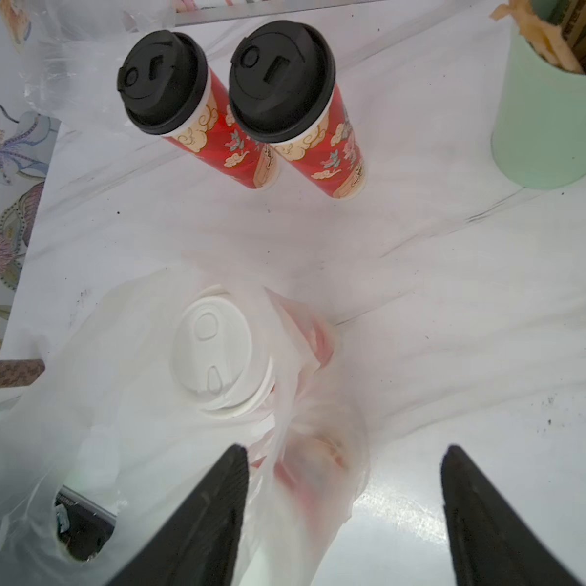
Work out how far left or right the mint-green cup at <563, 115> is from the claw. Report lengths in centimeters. Right by 16 cm
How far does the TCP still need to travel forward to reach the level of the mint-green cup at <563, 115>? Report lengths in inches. Around 8 in
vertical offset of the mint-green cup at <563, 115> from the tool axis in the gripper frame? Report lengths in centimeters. Up by 8 cm
